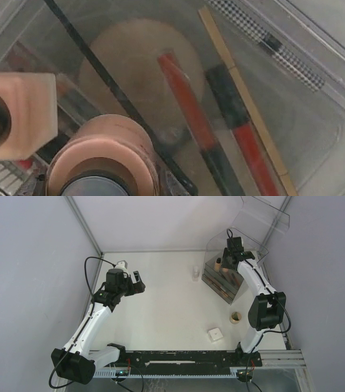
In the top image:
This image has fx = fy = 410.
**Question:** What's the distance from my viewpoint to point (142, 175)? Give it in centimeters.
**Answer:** Depth: 12 cm.

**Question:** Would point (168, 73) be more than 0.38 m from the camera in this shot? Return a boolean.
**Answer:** false

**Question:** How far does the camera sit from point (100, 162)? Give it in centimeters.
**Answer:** It's roughly 12 cm from the lens.

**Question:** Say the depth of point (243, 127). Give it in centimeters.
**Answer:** Around 26 cm.

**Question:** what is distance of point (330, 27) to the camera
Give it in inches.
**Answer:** Around 9 in.

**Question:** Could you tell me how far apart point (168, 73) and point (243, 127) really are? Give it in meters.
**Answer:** About 0.06 m, straight-line.

